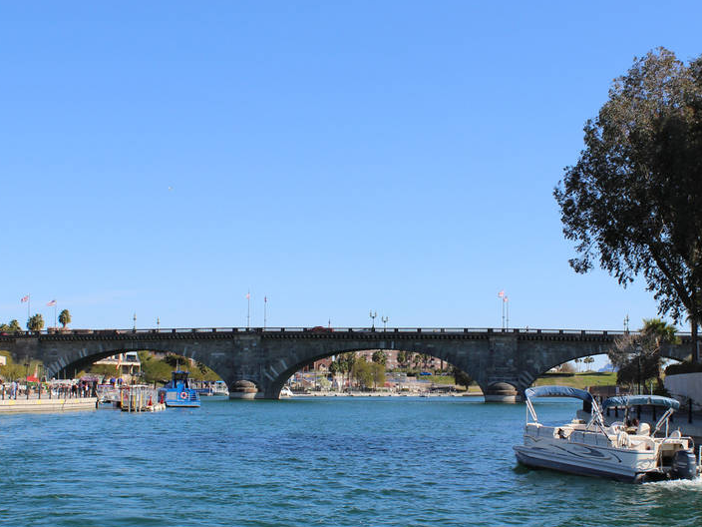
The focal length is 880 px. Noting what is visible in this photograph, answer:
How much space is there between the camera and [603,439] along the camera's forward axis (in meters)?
29.0

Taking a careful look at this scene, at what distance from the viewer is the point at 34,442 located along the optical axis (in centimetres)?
4252

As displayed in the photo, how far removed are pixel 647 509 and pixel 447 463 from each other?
1415cm

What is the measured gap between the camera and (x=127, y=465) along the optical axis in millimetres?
33919

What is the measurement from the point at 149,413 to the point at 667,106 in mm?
54243

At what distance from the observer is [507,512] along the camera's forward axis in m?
22.9

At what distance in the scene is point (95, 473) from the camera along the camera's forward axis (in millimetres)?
30833

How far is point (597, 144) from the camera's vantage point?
144ft

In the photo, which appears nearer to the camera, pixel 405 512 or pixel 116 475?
pixel 405 512

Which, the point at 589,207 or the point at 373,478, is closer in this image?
the point at 373,478

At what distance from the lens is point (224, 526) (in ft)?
67.6

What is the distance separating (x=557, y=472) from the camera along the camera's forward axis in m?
31.4

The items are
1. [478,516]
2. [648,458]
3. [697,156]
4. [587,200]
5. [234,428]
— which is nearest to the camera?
[478,516]

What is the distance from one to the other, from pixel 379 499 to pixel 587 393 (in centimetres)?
1443

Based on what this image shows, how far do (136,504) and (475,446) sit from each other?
82.7 feet

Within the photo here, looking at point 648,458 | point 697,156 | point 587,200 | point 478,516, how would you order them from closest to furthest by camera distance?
point 478,516
point 648,458
point 697,156
point 587,200

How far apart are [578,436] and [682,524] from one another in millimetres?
9864

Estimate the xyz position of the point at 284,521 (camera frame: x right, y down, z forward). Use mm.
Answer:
(-1612, 6299, 21418)

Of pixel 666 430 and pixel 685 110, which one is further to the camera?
pixel 685 110

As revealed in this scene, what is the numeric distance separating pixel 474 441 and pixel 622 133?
18.8m

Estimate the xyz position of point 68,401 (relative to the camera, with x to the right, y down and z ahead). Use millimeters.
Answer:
(-25590, 12568, 80853)

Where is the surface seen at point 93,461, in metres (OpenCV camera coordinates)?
(-10.10, 7.79, 34.87)

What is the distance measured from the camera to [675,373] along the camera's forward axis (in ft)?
211
